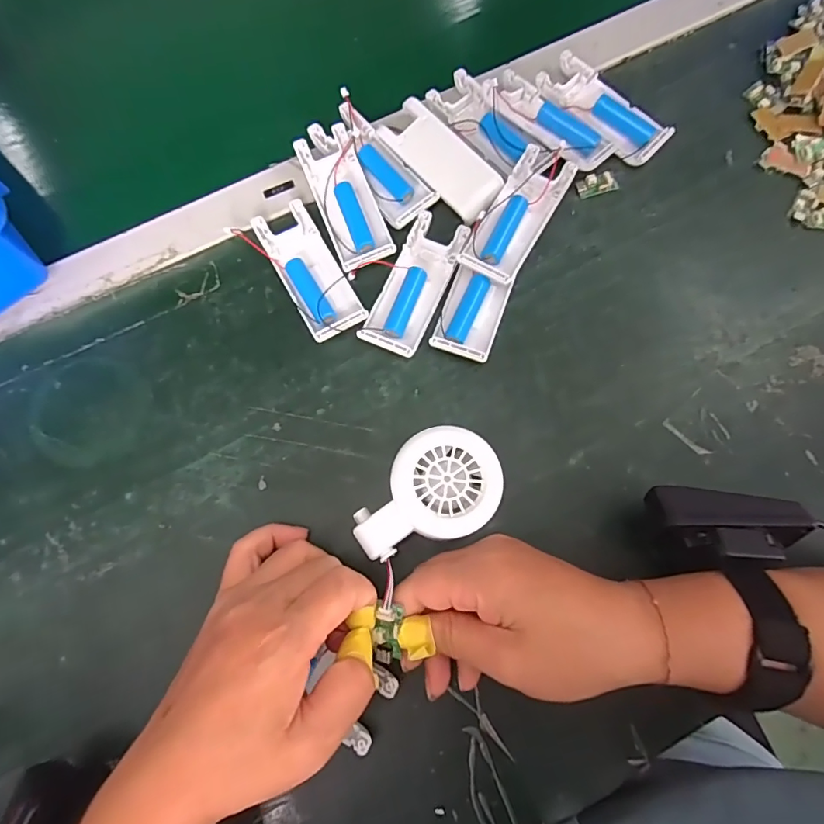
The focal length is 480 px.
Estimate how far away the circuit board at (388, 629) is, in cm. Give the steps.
Edges: (391, 605), (387, 664)
True size ≈ 3.1 cm
Size in the image = √((391 - 387)² + (664 - 605)²) = 59 px
Distance = focal length × true size / size in the image = 480 × 3.1 / 59 = 25.2 cm
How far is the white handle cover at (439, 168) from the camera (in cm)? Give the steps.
Edges: (403, 103), (496, 197)
True size ≈ 9.5 cm
Size in the image = √((496 - 403)² + (197 - 103)²) = 132 px
Distance = focal length × true size / size in the image = 480 × 9.5 / 132 = 34.5 cm
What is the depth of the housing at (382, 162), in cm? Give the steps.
Edges: (340, 90), (436, 202)
True size ≈ 10.7 cm
Size in the image = √((436 - 340)² + (202 - 90)²) = 148 px
Distance = focal length × true size / size in the image = 480 × 10.7 / 148 = 34.7 cm
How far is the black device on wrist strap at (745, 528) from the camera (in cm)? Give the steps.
Edges: (645, 504), (823, 528)
True size ≈ 9.3 cm
Size in the image = √((823 - 645)² + (528 - 504)²) = 180 px
Distance = focal length × true size / size in the image = 480 × 9.3 / 180 = 24.8 cm
